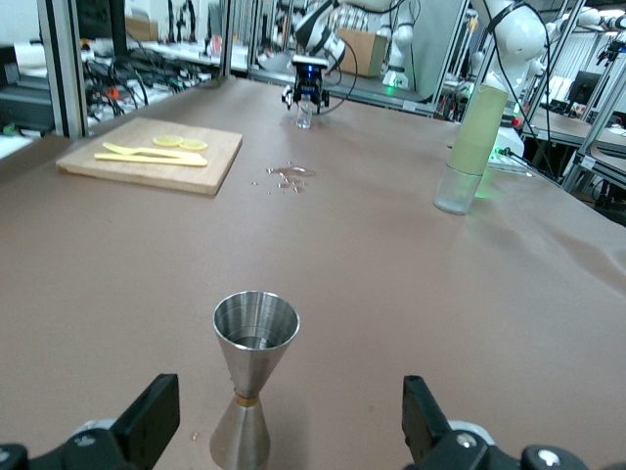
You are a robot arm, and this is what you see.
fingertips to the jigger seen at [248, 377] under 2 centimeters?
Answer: no
